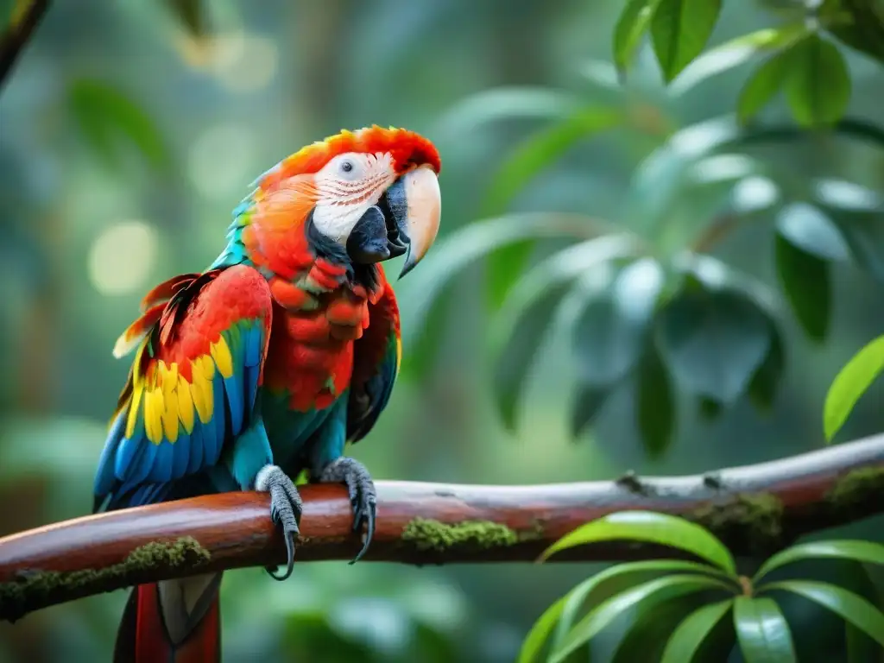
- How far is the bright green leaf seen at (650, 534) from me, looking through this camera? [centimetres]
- 86 cm
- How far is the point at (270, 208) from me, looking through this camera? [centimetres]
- 93 cm
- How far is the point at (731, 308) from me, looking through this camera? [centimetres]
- 112 cm
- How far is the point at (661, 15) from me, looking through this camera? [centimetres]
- 86 cm
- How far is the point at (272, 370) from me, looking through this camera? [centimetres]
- 95 cm
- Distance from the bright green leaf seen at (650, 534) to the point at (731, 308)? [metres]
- 0.32 m
